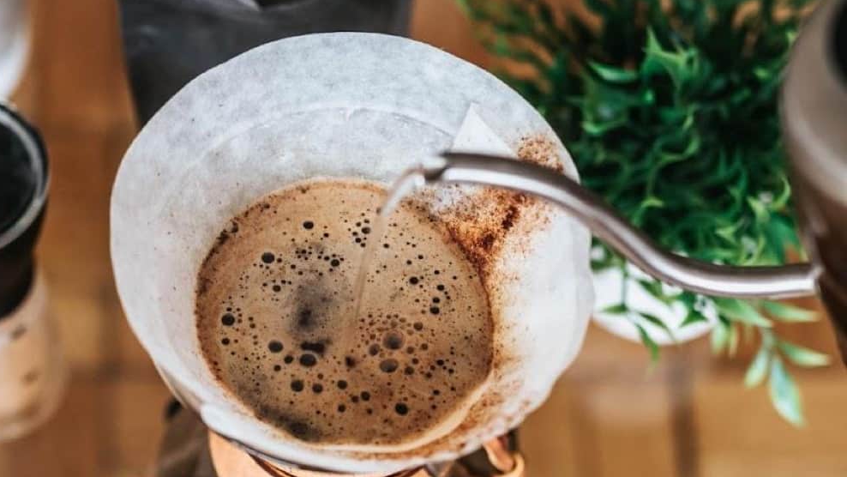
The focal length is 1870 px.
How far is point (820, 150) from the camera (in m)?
0.406
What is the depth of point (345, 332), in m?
0.540
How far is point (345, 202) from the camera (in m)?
0.548
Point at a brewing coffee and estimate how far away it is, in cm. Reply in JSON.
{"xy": [314, 315], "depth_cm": 54.3}
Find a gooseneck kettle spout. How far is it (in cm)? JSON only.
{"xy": [618, 228], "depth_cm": 46.8}
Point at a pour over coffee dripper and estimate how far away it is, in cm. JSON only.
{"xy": [343, 138], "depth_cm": 53.1}
